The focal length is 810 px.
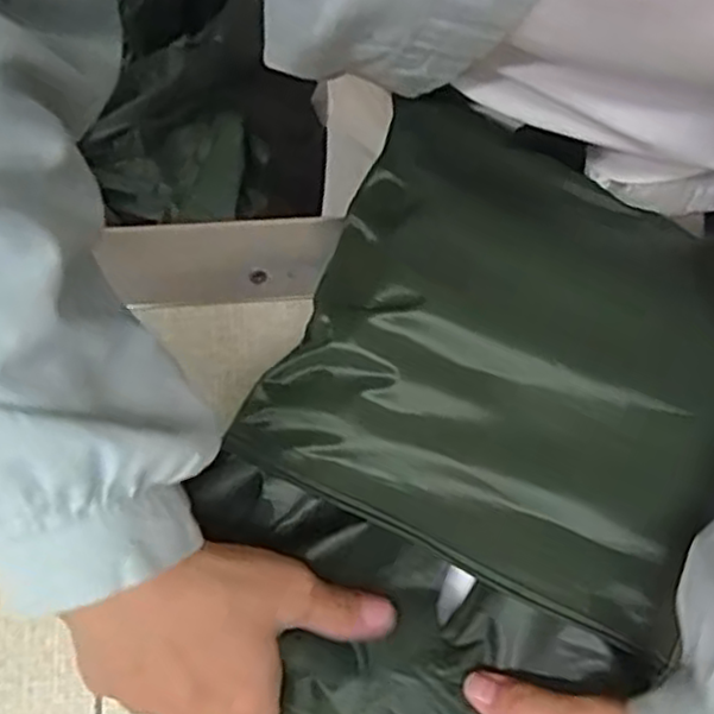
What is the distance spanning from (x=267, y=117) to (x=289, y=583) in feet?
2.719

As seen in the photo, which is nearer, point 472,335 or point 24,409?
point 24,409

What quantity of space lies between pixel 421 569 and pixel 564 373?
0.110 m

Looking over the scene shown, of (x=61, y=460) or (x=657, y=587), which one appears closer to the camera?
(x=61, y=460)

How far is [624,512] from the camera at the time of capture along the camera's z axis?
0.323 m

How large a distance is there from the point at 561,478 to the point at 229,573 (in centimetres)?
14.0

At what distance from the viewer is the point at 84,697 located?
1.324 ft

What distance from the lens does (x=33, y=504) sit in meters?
0.245

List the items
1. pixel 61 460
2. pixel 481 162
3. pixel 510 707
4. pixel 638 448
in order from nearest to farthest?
pixel 61 460
pixel 510 707
pixel 638 448
pixel 481 162

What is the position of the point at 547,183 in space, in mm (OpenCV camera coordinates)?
(92, -83, 388)

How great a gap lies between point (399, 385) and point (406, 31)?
133mm

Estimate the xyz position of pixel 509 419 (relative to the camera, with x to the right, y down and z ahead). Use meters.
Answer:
(0.065, 0.027, 0.336)

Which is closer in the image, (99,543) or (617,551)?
(99,543)

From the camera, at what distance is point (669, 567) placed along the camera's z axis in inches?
12.49

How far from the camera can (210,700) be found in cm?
29.0

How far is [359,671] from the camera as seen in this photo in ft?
1.083

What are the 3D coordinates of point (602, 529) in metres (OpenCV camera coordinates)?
(0.103, 0.072, 0.322)

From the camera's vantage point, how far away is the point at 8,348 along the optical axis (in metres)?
0.242

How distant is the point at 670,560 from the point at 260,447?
0.177 metres

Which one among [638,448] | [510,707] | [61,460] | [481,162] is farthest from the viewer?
[481,162]

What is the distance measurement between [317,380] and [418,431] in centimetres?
4.7

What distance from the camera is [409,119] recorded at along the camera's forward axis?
37.7 cm

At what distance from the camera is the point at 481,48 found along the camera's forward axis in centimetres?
27.0
